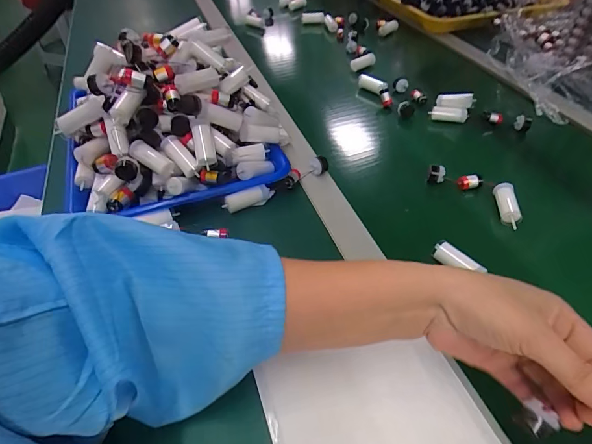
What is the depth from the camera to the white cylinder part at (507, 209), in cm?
44.5
